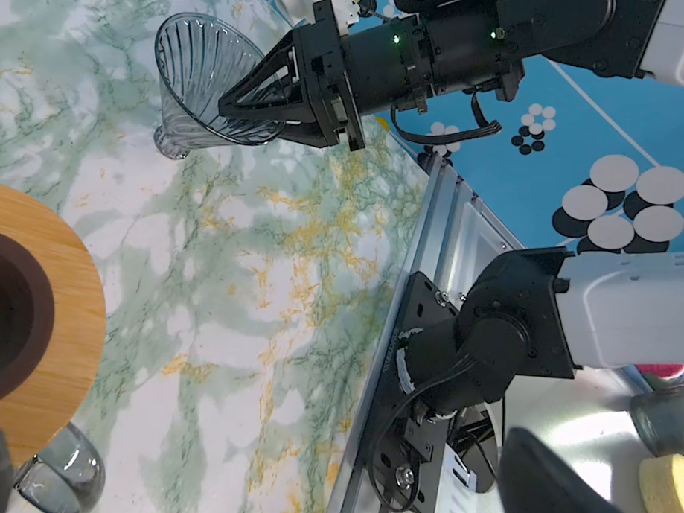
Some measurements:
(1) Which is the far one, the surface at column 247, row 511 or the surface at column 351, row 380?
Solution: the surface at column 351, row 380
(2) How far away does the surface at column 550, row 241 sit from the point where this was shot? A rough figure will do.
Solution: about 73 centimeters
(3) Is the surface at column 428, row 183 farther from the camera than the surface at column 571, row 334, or is it the other way around?
Solution: the surface at column 428, row 183
(4) please estimate depth for the surface at column 84, row 97
A rough figure will do.
Solution: about 34 centimeters
(5) From the camera, how far is the surface at column 131, row 322? A rough figure will do.
Solution: about 31 centimeters
